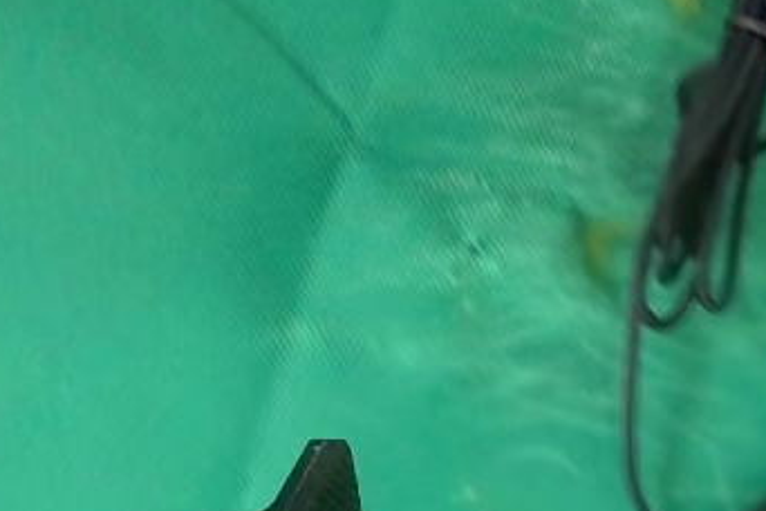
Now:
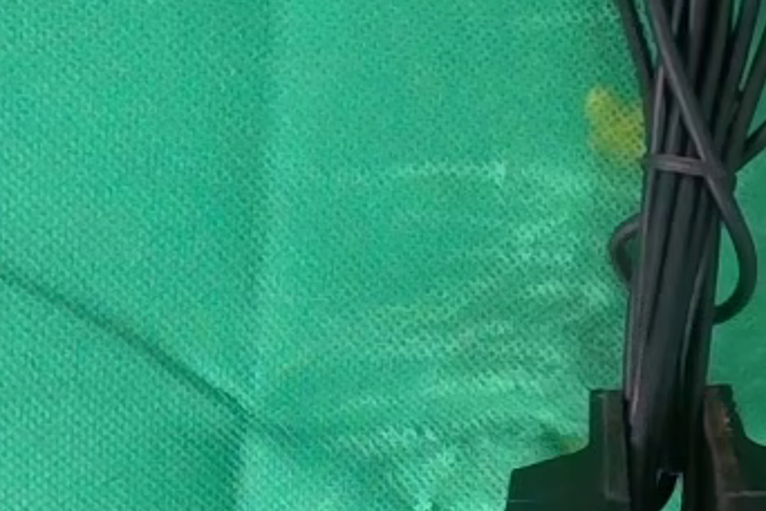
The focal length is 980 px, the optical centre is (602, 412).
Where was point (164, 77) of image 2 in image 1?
out of view
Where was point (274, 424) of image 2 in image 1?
[370, 145]
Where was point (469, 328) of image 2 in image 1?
[536, 108]
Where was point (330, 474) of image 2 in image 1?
[404, 196]
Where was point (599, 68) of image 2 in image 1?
out of view
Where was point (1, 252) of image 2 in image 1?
out of view
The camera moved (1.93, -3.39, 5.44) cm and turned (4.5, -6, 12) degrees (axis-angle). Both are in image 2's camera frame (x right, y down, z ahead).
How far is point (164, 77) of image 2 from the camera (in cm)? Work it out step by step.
Match in image 1: out of view, so can't triangulate
Depth ≈ 15.2 cm
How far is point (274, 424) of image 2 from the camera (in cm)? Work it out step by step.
Match in image 1: (370, 145)
Lens distortion: small
With the camera's turn undone = (370, 145) rotated by (-4.5, 6, -12) degrees = (438, 272)
Disparity in x = 438 - 274 = 164 px
Pixels from centre = 438 - 602 = -164 px
Depth = (focal length · move right - pixels from centre · move ahead) / disparity = (980 · 1.93 - (-164) · 5.44) / 164 = (1891.4 - (-892.16)) / 164 = 2783.56 / 164 = 17.0 cm
